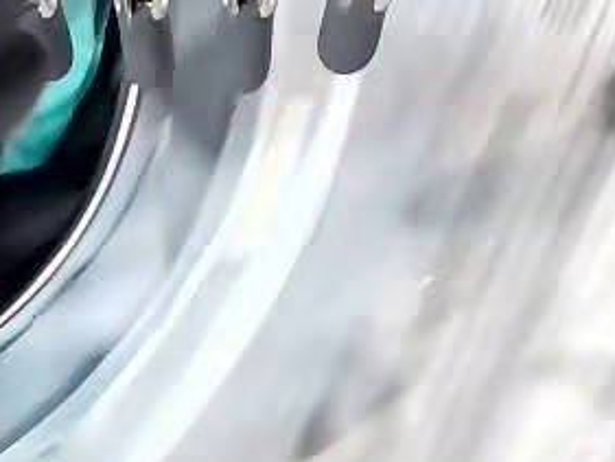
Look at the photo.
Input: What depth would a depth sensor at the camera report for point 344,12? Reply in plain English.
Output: It's roughly 6.9 inches from the lens.
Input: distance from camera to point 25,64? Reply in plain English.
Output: Close to 2.8 inches.
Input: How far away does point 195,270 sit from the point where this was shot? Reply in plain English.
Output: I'd estimate 14.5 inches.
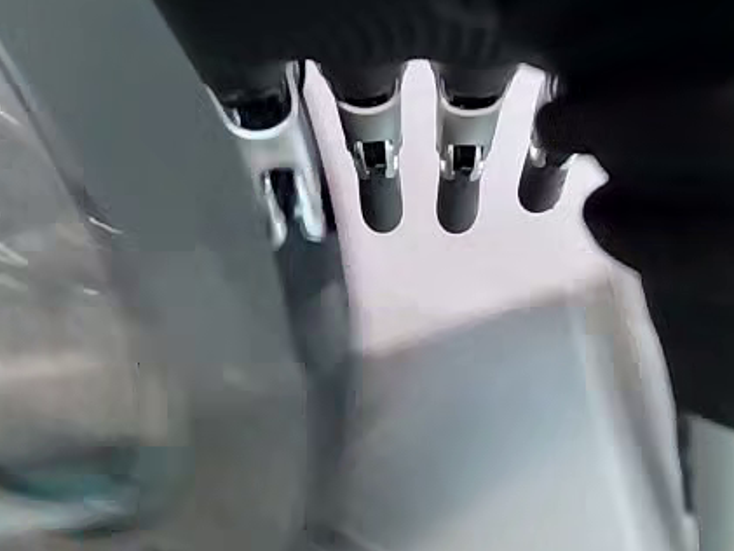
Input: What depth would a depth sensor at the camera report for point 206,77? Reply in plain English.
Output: It's roughly 3.9 inches from the lens.
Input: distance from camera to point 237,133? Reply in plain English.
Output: Close to 5.0 inches.
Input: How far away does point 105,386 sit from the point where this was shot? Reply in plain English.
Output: I'd estimate 9.1 inches.
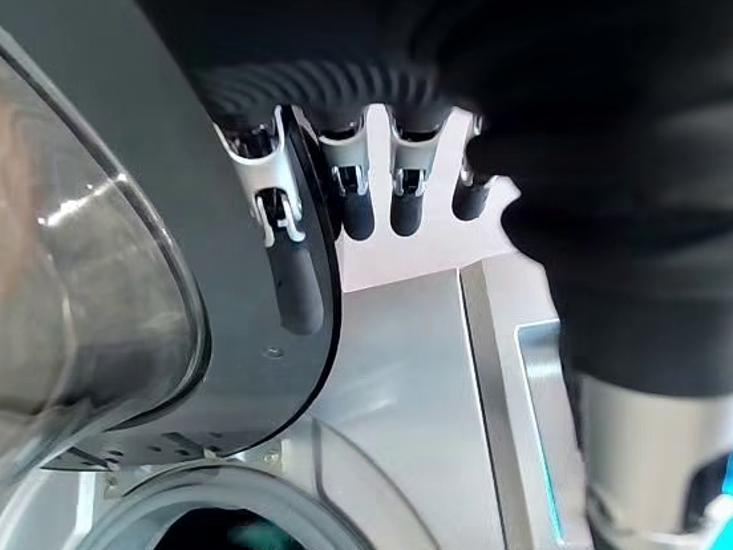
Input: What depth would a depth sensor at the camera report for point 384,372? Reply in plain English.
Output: It's roughly 12.7 inches from the lens.
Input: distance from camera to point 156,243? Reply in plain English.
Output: Close to 7.1 inches.
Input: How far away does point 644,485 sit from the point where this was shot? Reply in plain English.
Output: I'd estimate 2.8 inches.
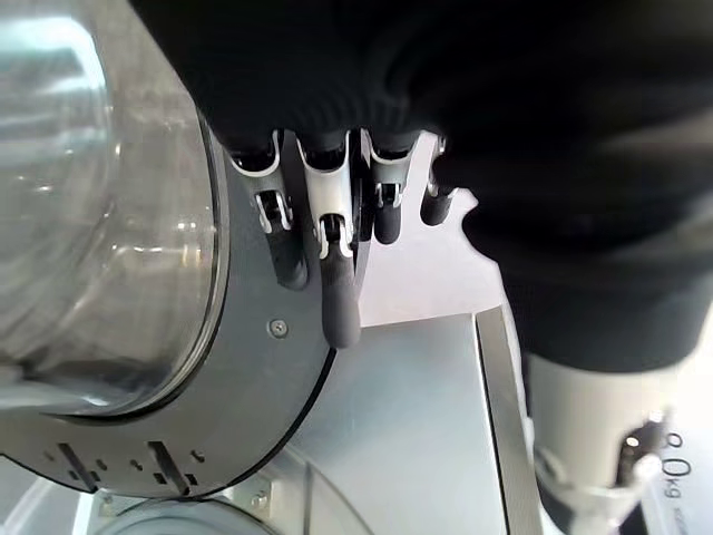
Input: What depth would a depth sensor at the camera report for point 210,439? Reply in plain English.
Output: It's roughly 9.3 inches from the lens.
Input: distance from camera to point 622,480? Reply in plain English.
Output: Close to 3.3 inches.
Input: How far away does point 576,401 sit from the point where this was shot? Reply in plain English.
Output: I'd estimate 3.1 inches.
